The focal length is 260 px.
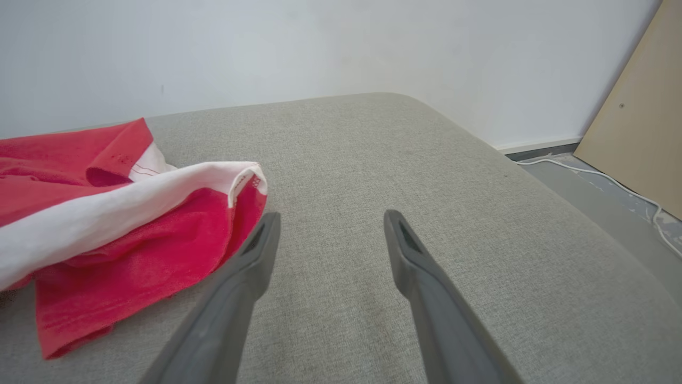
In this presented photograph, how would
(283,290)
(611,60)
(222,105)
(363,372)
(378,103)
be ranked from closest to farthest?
1. (363,372)
2. (283,290)
3. (378,103)
4. (222,105)
5. (611,60)

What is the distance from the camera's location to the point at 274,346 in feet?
0.458

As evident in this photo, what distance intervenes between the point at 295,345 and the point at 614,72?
47.05 inches

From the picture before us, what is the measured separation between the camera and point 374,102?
0.413 m

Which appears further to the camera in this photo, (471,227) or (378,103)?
(378,103)

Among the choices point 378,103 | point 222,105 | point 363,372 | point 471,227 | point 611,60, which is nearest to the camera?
point 363,372

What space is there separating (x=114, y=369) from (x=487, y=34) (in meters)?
0.795

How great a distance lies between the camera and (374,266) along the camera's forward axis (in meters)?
0.175

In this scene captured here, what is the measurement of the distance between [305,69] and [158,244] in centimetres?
48.9

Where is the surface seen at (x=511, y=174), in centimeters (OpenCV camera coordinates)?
(18.0, -1.8, 27.1)

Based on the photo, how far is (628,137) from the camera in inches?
30.79

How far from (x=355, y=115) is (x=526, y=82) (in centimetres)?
63.2

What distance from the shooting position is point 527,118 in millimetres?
791

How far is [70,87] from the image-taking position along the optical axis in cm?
44.7

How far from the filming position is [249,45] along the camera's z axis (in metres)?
0.493

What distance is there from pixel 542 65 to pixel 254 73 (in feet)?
2.457

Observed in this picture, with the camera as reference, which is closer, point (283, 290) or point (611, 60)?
point (283, 290)

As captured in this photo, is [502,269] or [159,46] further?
[159,46]

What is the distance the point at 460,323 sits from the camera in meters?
0.061

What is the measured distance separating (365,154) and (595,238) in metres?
0.212

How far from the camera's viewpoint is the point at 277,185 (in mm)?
230

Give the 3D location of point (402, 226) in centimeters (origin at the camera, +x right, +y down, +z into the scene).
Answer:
(2.3, 1.3, 9.7)

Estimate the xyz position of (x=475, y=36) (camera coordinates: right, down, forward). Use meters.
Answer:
(0.310, -0.356, 0.587)
